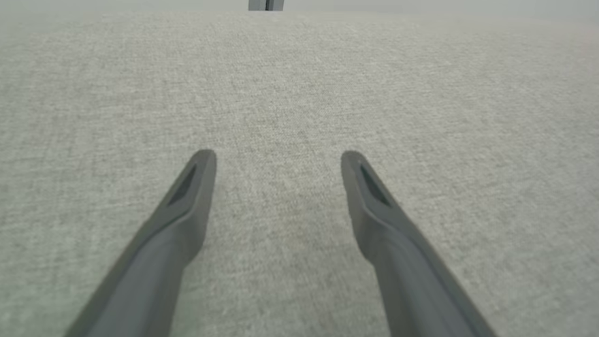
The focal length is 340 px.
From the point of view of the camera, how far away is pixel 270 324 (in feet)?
0.292

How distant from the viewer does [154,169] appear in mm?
116

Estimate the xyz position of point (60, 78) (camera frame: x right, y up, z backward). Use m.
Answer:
(-0.112, 0.042, -0.146)

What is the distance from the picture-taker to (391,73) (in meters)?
0.190

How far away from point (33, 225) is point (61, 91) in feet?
0.236

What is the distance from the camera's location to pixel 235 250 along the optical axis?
0.329 ft

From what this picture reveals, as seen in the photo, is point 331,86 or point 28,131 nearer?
point 28,131

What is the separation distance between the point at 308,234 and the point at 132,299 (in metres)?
0.056

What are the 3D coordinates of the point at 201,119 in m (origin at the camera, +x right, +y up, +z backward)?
(-0.042, 0.021, -0.138)

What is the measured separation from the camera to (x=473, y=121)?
0.538 ft

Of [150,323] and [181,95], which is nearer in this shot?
[150,323]

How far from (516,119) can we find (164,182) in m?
0.172

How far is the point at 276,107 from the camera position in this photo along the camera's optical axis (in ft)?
0.493

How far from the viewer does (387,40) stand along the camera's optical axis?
0.223m

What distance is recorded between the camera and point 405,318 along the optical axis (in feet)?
0.214

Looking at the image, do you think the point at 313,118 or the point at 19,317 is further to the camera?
the point at 313,118

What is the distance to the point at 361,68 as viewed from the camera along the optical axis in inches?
7.43

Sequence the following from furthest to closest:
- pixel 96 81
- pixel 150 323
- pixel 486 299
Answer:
pixel 96 81
pixel 486 299
pixel 150 323

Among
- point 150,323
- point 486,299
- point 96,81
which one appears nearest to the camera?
point 150,323

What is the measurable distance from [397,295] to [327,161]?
0.068m

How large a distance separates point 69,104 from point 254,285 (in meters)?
0.111

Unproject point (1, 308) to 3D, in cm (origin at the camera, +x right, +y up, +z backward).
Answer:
(-7.4, -3.5, -8.0)

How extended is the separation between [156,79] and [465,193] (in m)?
0.144
